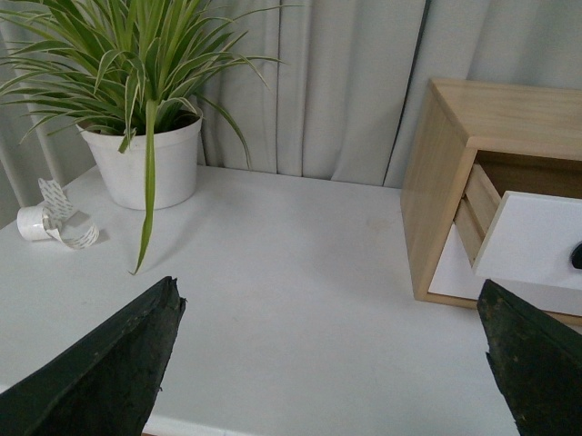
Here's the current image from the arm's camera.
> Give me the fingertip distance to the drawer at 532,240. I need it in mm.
My estimate: 246 millimeters.
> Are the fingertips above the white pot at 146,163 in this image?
No.
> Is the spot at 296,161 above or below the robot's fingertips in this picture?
In the picture, the spot at 296,161 is above the robot's fingertips.
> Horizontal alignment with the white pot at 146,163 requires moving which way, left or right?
My answer: left.
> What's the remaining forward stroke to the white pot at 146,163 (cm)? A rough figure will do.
About 33 centimeters.
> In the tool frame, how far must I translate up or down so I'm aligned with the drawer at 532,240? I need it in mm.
You'd move 82 millimeters down.
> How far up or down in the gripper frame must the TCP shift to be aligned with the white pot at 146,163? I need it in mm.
Move 86 millimeters down.
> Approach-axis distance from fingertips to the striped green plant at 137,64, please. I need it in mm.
320 millimeters more.
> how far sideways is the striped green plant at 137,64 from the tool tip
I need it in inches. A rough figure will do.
Just about 7 inches left.
